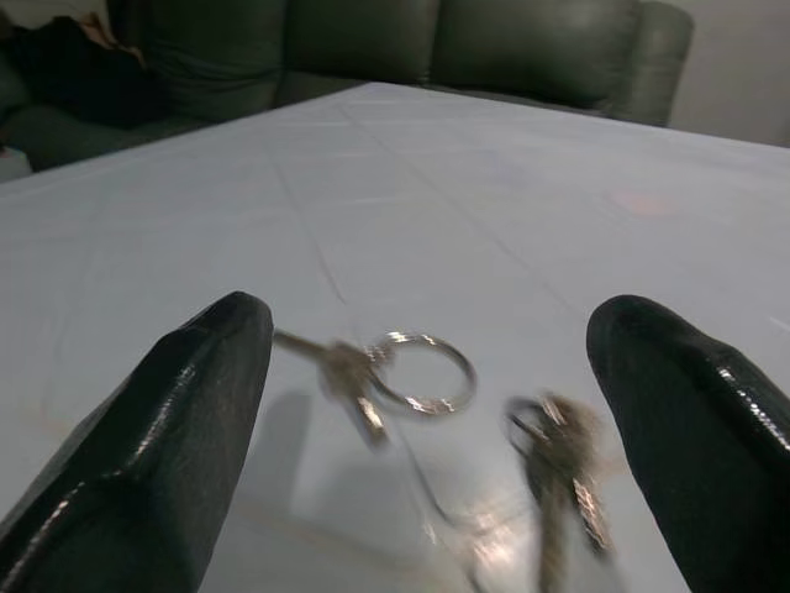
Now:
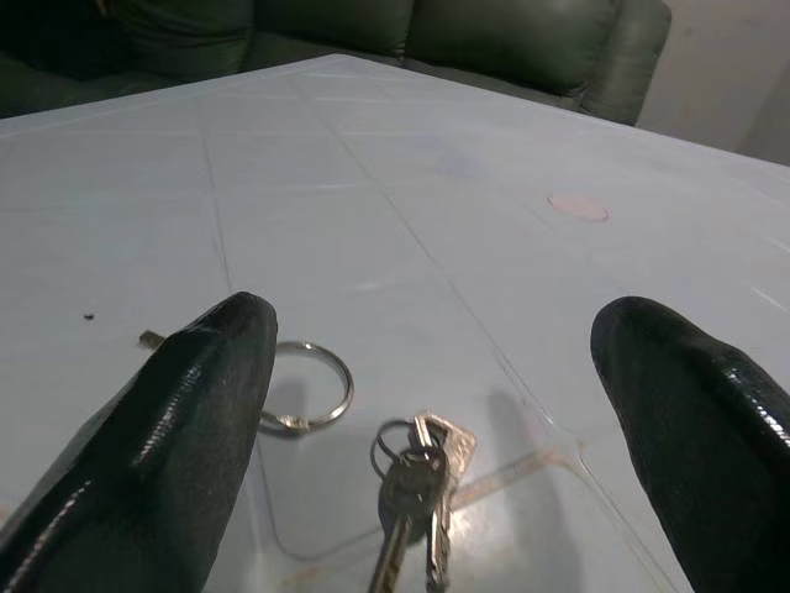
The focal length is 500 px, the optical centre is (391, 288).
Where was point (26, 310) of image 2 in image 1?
[164, 319]
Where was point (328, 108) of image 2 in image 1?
[380, 130]
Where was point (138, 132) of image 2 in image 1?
[216, 162]
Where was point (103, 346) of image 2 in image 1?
hidden
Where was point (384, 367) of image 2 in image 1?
[500, 356]
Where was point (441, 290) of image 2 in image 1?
[532, 286]
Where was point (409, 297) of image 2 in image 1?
[504, 293]
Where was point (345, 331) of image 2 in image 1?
[454, 326]
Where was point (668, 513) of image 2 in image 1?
on the gripper
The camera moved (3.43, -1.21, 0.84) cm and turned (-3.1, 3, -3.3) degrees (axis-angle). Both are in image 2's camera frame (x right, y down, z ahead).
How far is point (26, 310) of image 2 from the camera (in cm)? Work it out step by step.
Same point in image 1: (164, 319)
Lens distortion: small
Corrected for the turn = (164, 319) rotated by (3.1, -3, 3.3) degrees = (131, 278)
Parallax in x = 131 - 26 = 105 px
Pixels from centre = 131 - 391 = -260 px
Depth = (focal length × move right - pixels from centre × move ahead) / parallax = (500 × 3.43 - (-260) × 0.84) / 105 = (1715 - (-218.4)) / 105 = 1933.4 / 105 = 18.4 cm
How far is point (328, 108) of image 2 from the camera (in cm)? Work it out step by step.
Same point in image 1: (380, 130)
Lens distortion: small
Corrected for the turn = (380, 130) rotated by (3.1, -3, 3.3) degrees = (363, 98)
Parallax in x = 363 - 328 = 35 px
Pixels from centre = 363 - 391 = -28 px
Depth = (focal length × move right - pixels from centre × move ahead) / parallax = (500 × 3.43 - (-28) × 0.84) / 35 = (1715 - (-23.52)) / 35 = 1738.52 / 35 = 49.7 cm
